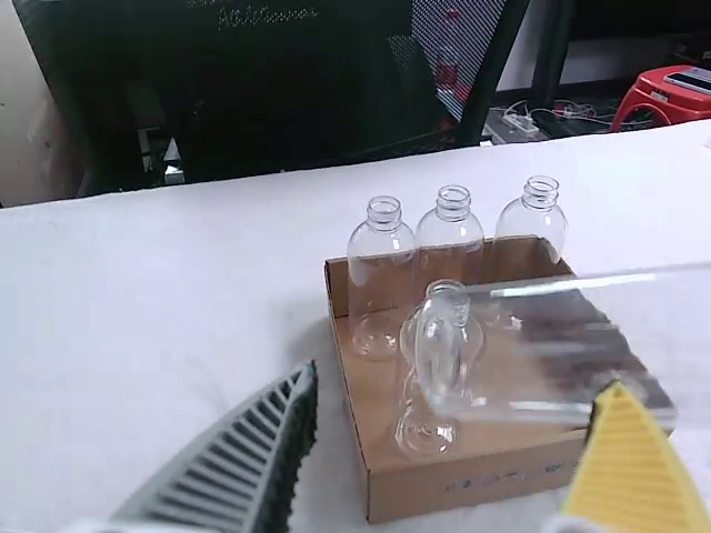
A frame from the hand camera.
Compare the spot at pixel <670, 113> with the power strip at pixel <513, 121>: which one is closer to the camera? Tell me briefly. The spot at pixel <670, 113>, it seems.
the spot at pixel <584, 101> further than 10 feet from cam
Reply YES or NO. NO
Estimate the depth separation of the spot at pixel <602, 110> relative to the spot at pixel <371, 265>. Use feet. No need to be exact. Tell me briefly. Looks like 6 feet.
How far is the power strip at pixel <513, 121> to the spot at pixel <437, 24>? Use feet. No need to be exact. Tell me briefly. 5 feet
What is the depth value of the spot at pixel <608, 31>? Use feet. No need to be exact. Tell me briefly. I'd estimate 7 feet.
